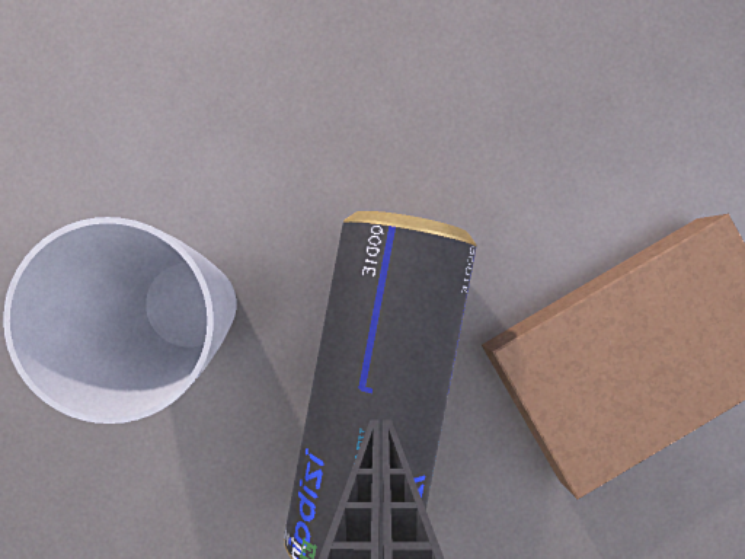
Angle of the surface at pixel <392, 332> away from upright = 86 degrees
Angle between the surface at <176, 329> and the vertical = 90 degrees
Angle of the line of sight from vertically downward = 2 degrees
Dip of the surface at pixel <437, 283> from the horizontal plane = 24 degrees
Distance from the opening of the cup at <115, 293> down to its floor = 7 cm
